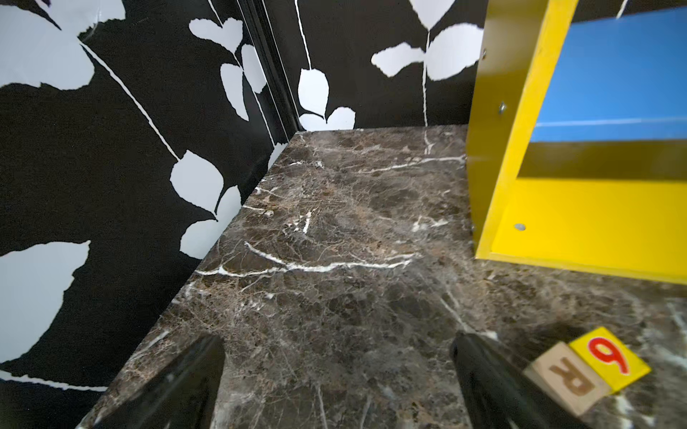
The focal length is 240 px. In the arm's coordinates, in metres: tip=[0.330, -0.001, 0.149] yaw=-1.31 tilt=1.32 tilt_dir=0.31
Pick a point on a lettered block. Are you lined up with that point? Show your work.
Lettered block: pixel (561, 374)
Spot straight below the gripper: (371, 418)
Gap right in the picture ≈ 0.130 m
Gap up in the picture ≈ 0.013 m
Picture right, in the arm's axes = (cos(yaw), sin(yaw)) = (cos(-1.31), sin(-1.31)) = (0.258, -0.966)
Picture up, in the arm's axes = (-sin(yaw), cos(yaw)) = (0.966, 0.258)
Move = gap right · picture right + gap up · picture up = 0.130 · (0.258, -0.966) + 0.013 · (0.966, 0.258) = (0.046, -0.122) m
Target = tip + move = (0.330, -0.001) + (0.046, -0.122) = (0.376, -0.123) m
Length of the move = √(0.046² + (-0.122)²) = 0.130 m
Lined up (within 0.02 m)? 0.130 ≥ 0.02, so no
